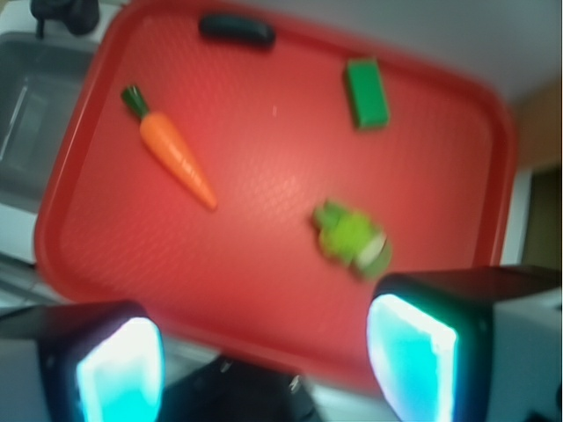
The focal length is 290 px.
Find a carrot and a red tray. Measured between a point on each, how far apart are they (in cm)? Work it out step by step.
Carrot: at (161, 136), depth ≈ 23.7 cm
Red tray: at (235, 279), depth ≈ 24.8 cm
Difference across the image ≈ 13.3 cm
Depth difference = 24.8 − 23.7 = 1.1 cm
Total distance = √(difference across the image² + depth difference²) = √(13.3² + 1.1²) = 13.3 cm
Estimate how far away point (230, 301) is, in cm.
24.6
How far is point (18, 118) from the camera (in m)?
0.26
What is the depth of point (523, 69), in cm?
23.2
